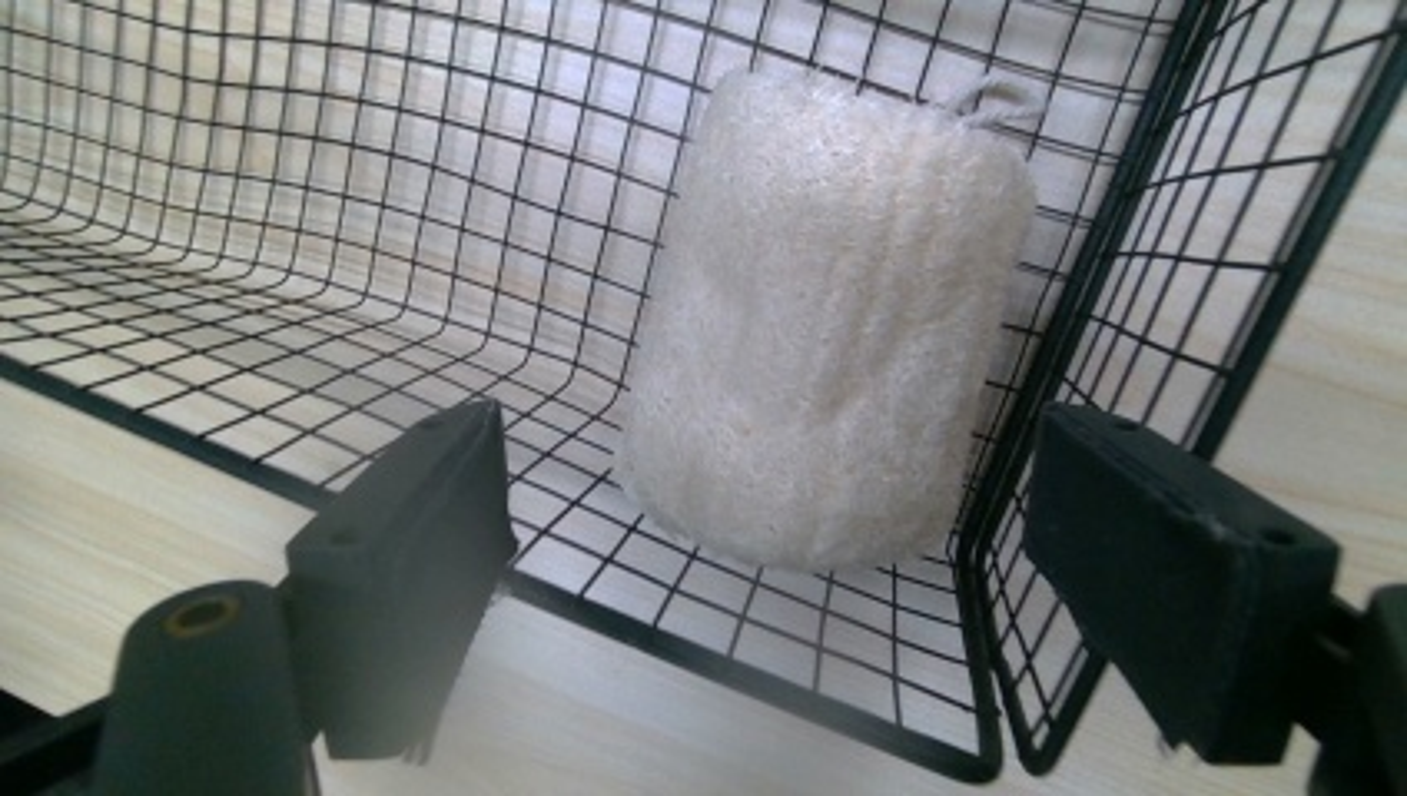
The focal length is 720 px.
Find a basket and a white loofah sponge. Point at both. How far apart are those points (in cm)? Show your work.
Basket: pixel (333, 190), depth ~ 20.3 cm
White loofah sponge: pixel (851, 207), depth ~ 10.8 cm
Offset in the image plane ~ 13.0 cm
Depth offset = 20.3 - 10.8 = 9.5 cm
Total distance = sqrt(offset in the image plane**2 + depth offset**2) = sqrt(13.0**2 + 9.5**2) = 16.1 cm
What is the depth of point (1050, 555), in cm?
9.0
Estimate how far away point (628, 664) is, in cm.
20.8
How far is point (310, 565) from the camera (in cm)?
6.2
